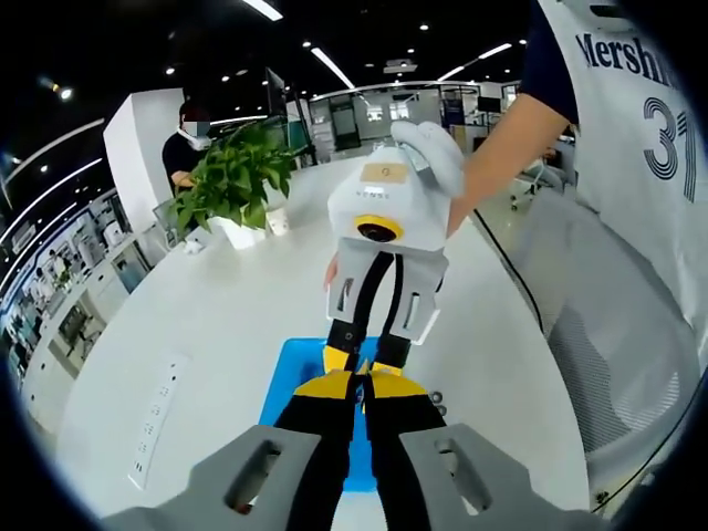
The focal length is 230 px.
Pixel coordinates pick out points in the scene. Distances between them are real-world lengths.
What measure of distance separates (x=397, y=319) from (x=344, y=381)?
0.229 ft

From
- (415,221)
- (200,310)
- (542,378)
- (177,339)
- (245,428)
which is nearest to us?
(415,221)

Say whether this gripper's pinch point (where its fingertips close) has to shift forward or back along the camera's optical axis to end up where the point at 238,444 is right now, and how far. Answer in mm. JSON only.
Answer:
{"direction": "back", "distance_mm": 73}

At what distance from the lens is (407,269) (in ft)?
0.549

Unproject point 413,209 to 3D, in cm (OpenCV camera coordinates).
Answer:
(2.9, -3.0, 11.5)

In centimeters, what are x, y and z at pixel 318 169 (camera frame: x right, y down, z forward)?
(-26.6, -66.5, 148.6)

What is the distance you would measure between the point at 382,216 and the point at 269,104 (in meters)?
1.570

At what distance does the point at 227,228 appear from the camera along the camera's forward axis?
0.601m

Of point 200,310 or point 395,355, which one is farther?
point 200,310

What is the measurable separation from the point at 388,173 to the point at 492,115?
5380 mm

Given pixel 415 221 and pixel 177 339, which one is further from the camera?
pixel 177 339

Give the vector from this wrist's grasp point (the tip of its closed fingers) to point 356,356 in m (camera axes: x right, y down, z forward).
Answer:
(-0.004, 0.010, 0.053)

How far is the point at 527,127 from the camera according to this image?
16.2cm

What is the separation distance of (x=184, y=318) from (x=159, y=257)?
2472 mm

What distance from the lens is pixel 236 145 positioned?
0.509 m

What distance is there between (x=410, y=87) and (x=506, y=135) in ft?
19.155

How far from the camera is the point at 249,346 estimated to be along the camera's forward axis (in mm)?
330

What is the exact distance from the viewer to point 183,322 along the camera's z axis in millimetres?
403

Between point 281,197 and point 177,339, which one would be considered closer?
point 177,339

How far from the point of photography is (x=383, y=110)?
15.041 ft

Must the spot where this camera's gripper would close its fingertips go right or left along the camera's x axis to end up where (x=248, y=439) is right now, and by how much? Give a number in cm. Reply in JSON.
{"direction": "left", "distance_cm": 3.3}

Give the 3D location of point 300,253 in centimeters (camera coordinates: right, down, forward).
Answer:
(-13.4, -3.1, 54.4)

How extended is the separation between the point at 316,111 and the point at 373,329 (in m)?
5.932

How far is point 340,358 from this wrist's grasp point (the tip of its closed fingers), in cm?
5.4

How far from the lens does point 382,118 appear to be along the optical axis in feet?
15.483

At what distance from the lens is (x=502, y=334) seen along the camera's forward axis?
0.263 metres

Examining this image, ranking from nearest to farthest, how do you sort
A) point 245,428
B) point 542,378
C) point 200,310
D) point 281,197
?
point 542,378, point 245,428, point 200,310, point 281,197
